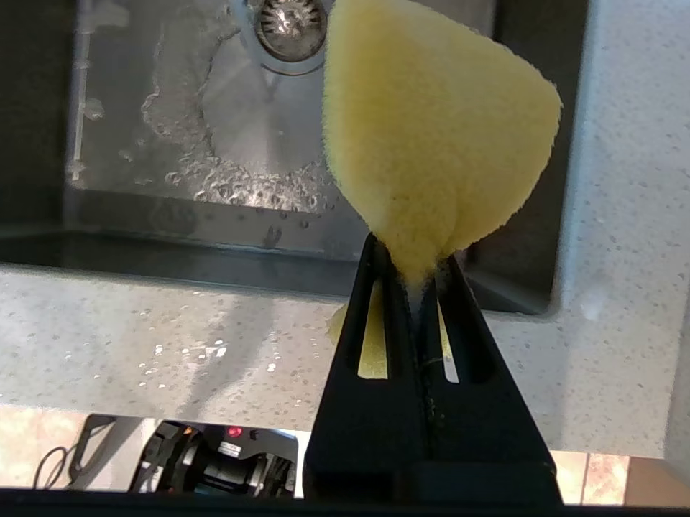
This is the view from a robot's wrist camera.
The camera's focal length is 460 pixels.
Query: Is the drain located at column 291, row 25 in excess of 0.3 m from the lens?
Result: yep
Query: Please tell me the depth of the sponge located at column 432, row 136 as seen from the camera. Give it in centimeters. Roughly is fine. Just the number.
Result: 10
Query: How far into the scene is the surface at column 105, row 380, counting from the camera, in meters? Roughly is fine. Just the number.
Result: 0.34
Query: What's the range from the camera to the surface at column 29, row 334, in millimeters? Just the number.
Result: 335
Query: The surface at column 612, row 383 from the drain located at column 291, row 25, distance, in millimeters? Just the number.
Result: 466
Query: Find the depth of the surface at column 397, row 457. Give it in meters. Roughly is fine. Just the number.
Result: 0.07
